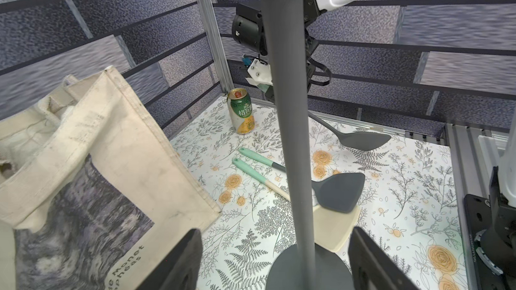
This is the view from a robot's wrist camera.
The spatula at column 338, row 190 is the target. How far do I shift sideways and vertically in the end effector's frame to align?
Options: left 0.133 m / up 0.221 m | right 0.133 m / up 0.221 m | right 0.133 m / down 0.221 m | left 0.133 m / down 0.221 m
right 0.133 m / down 0.221 m
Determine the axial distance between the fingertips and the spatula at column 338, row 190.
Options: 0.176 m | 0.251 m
0.251 m
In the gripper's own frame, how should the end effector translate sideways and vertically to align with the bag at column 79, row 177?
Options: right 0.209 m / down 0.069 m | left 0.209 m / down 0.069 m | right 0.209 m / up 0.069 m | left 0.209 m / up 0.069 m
left 0.209 m / down 0.069 m
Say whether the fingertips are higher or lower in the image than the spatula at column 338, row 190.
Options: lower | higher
lower
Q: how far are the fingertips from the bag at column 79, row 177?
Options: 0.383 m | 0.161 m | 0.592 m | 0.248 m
0.248 m
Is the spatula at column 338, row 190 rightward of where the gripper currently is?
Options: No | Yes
Yes
